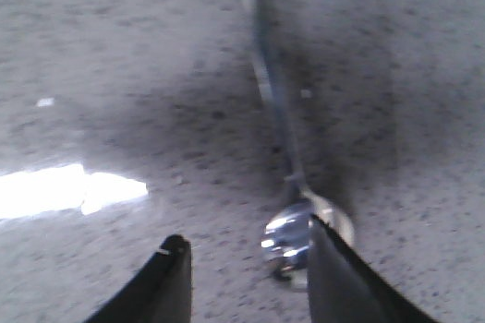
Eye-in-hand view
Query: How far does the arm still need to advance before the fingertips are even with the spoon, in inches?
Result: In the gripper's forward direction, the gap from the tips to the spoon measures 2.5 inches.
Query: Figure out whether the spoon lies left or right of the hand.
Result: The spoon lies to the gripper's right.
